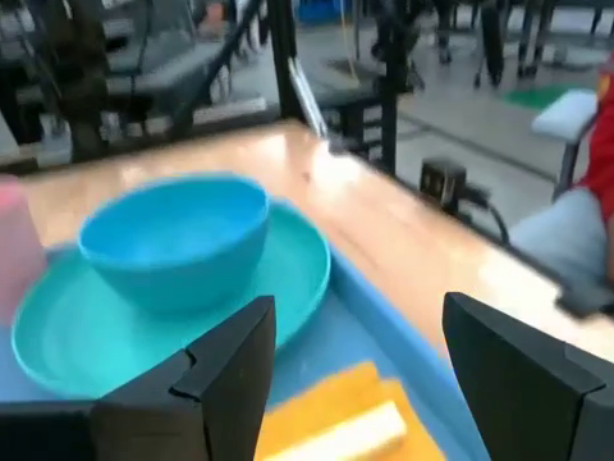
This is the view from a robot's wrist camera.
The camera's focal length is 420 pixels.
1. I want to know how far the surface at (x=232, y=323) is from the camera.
88 mm
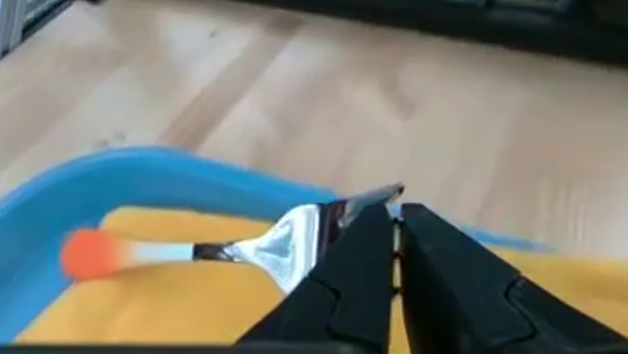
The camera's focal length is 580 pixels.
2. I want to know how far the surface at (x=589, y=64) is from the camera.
280 mm
